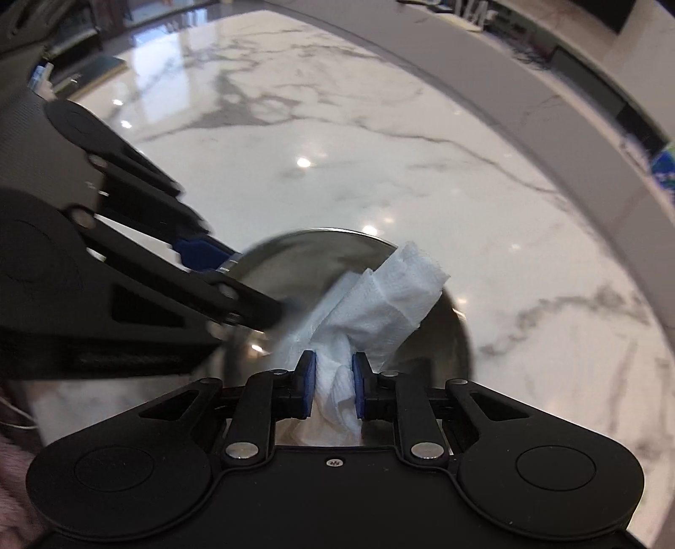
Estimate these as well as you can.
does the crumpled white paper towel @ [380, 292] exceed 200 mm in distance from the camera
No.
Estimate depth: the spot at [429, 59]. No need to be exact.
1133 mm.
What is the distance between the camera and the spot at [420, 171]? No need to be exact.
287 mm.
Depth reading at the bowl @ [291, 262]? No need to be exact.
147 mm.
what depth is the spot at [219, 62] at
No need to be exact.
356 mm.
